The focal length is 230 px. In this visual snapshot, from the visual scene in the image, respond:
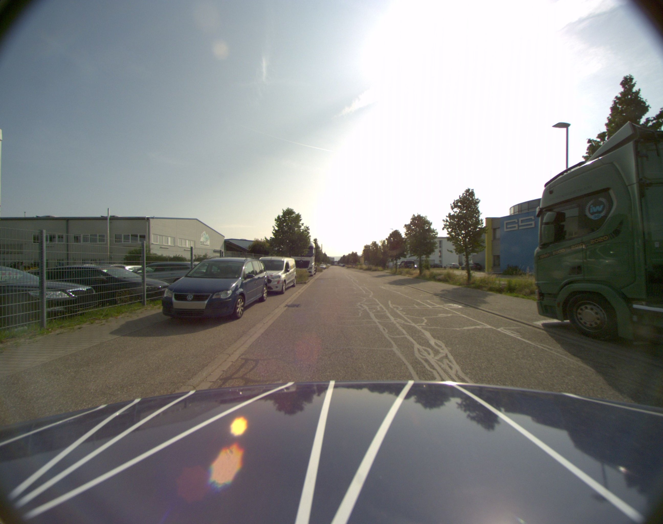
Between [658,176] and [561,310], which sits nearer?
[658,176]

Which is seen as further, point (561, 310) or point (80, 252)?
point (80, 252)

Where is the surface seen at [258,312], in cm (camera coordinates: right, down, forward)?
(-246, 157, 769)

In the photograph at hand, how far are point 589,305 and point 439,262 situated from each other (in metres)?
74.0

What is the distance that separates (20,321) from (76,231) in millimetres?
35097

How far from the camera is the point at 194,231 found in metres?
38.1

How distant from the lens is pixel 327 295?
1152cm

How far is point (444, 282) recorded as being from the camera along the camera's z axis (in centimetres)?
1681

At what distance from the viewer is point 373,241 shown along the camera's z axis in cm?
4498

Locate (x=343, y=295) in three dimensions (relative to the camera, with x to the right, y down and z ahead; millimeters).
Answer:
(537, 1543, 11670)

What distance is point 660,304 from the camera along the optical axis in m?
3.73

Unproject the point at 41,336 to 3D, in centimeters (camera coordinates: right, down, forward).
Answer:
(-590, 144, 472)

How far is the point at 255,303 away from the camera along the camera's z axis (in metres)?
7.72

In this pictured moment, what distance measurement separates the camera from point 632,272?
383 cm

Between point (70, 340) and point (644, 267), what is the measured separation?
10508 millimetres

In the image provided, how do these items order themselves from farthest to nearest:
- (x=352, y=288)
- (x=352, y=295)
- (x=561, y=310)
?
1. (x=352, y=288)
2. (x=352, y=295)
3. (x=561, y=310)

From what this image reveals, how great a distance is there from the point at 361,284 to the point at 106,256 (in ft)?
107

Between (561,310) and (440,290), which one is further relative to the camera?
(440,290)

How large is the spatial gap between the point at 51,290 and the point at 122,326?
4.94ft

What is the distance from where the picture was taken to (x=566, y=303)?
4956mm

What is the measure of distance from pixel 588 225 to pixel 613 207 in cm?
54

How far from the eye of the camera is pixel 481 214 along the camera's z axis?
14310 millimetres

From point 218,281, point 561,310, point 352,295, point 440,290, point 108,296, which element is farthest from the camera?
point 440,290
